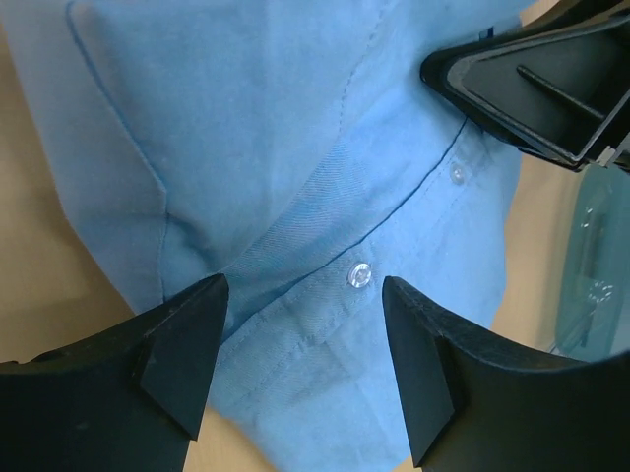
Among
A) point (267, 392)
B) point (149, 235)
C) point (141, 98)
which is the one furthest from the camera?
point (267, 392)

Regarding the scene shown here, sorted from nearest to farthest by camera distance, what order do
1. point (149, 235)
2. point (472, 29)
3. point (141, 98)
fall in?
point (141, 98) → point (149, 235) → point (472, 29)

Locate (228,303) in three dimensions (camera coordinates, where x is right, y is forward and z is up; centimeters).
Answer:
(-3.5, 15.1, -2.4)

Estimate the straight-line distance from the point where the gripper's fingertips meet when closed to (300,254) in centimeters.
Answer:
1.6

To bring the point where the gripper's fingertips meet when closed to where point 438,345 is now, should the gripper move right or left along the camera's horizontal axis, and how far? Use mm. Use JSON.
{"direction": "right", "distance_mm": 32}

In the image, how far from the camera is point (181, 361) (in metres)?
0.103

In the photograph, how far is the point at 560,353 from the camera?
59.9 cm

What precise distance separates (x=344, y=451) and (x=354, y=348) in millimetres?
61

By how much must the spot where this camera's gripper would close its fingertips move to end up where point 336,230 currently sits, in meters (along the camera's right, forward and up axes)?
(0.014, 0.020, 0.021)

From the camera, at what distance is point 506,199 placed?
0.274 metres

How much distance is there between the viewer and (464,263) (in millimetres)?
243

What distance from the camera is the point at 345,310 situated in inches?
7.01

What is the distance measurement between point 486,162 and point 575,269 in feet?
1.321

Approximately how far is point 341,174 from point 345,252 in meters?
0.035

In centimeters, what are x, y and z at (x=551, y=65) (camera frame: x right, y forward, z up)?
(11.1, 18.1, 8.4)

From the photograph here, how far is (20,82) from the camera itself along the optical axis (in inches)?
3.90

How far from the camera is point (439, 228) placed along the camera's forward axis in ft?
0.710

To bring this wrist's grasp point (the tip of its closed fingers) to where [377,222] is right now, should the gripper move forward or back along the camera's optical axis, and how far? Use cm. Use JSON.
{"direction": "forward", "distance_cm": 3.7}

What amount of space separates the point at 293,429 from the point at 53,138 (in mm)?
153

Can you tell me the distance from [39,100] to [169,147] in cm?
3.2

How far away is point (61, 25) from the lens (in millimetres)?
77

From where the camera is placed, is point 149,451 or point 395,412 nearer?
point 149,451

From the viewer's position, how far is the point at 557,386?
0.145ft

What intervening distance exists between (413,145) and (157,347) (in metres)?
0.159

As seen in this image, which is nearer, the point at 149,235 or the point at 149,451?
the point at 149,451

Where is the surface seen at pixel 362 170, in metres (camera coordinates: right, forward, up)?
(0.020, 0.175, 0.032)
